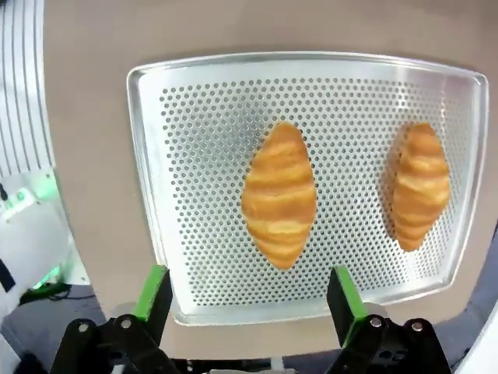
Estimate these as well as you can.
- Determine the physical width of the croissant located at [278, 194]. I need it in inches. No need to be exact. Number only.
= 3
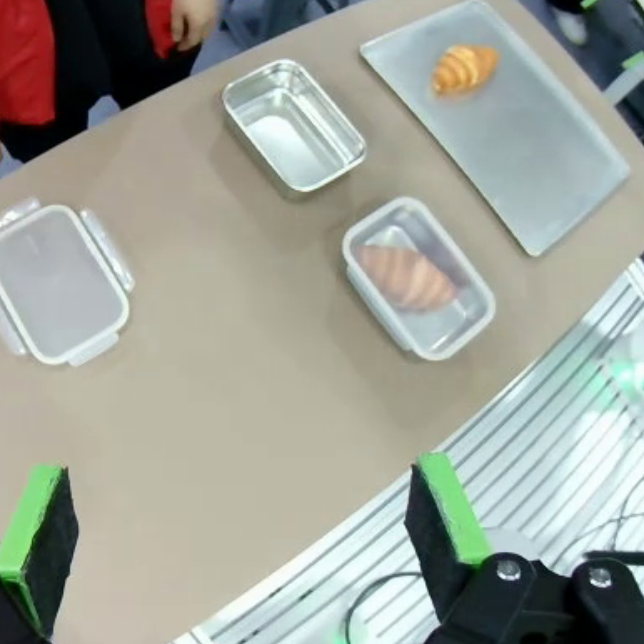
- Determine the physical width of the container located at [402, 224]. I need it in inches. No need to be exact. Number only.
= 8
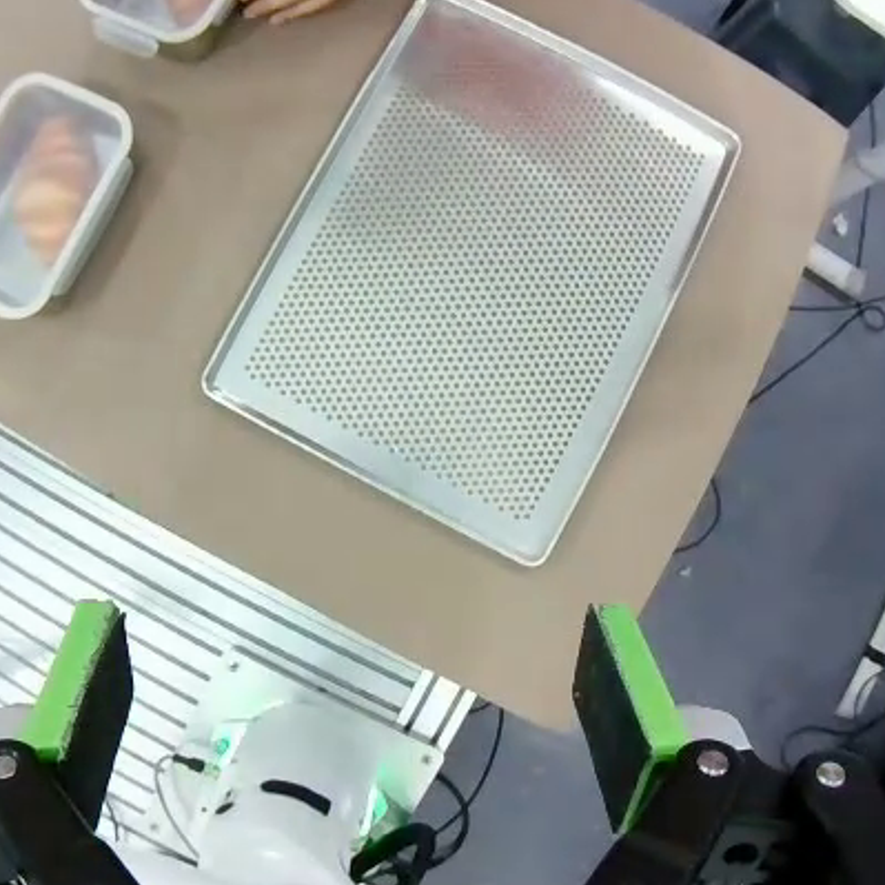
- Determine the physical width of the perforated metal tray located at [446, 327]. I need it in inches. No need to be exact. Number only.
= 12
